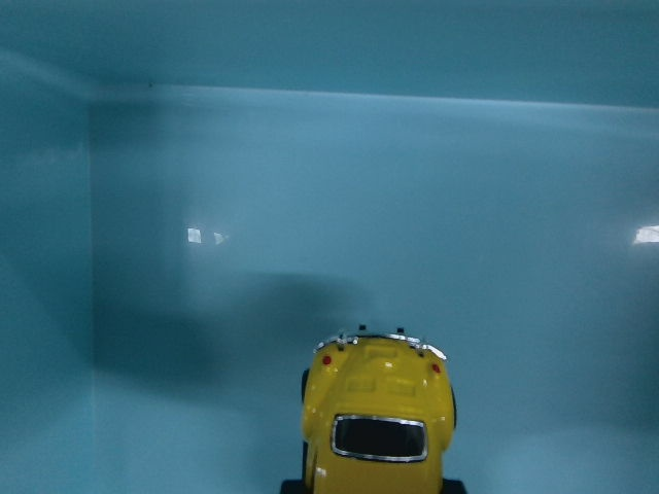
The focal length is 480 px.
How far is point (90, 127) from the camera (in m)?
0.218
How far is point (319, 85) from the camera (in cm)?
18.9
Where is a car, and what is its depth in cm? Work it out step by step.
Pixel: (378, 400)
Edges: (303, 409), (455, 409)
Size in pixels = 455 − 303 = 152 px
True size ≈ 4.2 cm
Distance = focal length × true size / size in pixels = 480 × 4.2 / 152 = 13.3 cm
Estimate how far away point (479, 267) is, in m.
0.196
